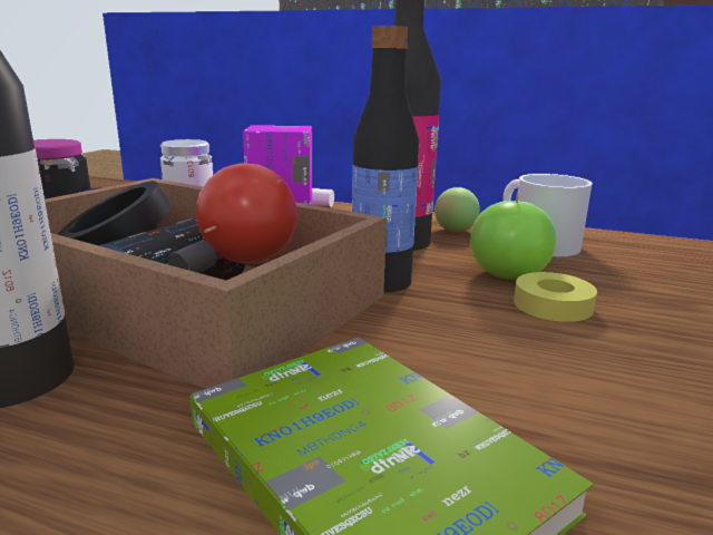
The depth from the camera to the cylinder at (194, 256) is 0.429 meters.
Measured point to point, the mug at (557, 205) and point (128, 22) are 0.977 meters apart.
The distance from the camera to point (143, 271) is 0.361 meters.
